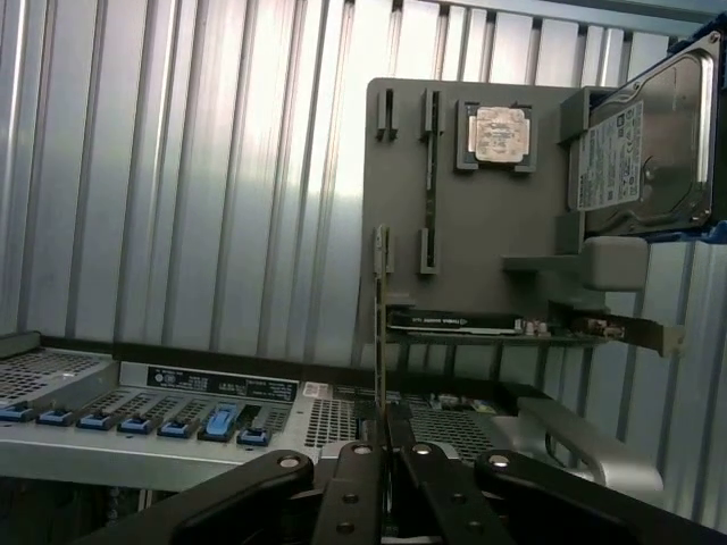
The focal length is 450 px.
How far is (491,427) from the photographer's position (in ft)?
0.99

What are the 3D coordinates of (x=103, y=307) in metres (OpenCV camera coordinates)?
(-0.211, 0.024, 0.363)

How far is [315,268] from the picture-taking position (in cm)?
36.9

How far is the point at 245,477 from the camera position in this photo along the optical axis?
0.303ft

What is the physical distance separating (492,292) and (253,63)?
27.3cm

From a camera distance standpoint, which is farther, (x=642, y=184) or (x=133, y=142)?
(x=133, y=142)

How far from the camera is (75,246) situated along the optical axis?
362 millimetres

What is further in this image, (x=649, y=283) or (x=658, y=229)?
(x=649, y=283)

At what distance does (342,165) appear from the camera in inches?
14.56

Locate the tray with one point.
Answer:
[478,239]

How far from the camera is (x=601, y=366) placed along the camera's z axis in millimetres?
387

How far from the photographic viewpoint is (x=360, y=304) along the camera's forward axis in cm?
36.8

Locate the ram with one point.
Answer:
(378,330)

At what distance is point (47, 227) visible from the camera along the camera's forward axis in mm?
361

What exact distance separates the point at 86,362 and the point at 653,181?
410mm

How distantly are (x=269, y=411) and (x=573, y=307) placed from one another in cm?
24.4

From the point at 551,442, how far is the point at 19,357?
38.2cm

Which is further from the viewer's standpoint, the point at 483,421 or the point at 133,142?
the point at 133,142

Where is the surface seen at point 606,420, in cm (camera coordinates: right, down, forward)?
(21.3, 12.5, 38.8)
